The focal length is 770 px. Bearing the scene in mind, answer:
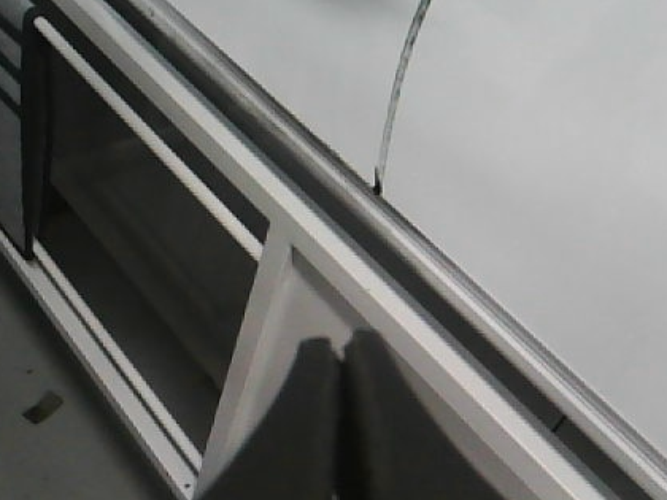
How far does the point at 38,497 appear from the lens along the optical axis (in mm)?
1106

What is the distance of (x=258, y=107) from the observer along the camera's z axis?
434 millimetres

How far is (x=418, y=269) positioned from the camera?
0.39 metres

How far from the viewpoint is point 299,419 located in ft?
0.29

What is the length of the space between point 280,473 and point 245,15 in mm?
371

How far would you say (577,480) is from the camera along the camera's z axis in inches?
14.58

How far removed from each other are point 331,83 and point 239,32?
7.4cm

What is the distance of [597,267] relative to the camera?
0.31 meters

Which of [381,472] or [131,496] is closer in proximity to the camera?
[381,472]

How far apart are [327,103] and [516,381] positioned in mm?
165

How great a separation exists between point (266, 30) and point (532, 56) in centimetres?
16.5

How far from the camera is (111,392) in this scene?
75.4 cm

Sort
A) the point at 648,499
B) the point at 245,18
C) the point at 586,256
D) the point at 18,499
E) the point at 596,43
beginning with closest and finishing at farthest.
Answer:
the point at 596,43
the point at 586,256
the point at 648,499
the point at 245,18
the point at 18,499

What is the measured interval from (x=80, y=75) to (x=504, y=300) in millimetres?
411

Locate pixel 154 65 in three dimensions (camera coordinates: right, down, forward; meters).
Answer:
(-0.117, -0.121, 0.505)

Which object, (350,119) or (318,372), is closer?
(318,372)

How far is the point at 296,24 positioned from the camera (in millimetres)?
388

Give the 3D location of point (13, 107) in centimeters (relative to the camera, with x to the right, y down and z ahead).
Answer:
(-28.2, -12.7, 68.8)

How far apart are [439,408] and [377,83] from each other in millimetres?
182

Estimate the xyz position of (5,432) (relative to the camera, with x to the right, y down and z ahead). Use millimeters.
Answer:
(-468, 258, 1159)

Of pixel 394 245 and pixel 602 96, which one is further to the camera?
pixel 394 245

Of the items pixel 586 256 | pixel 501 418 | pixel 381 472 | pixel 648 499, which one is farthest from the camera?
pixel 501 418

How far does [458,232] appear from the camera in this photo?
362mm
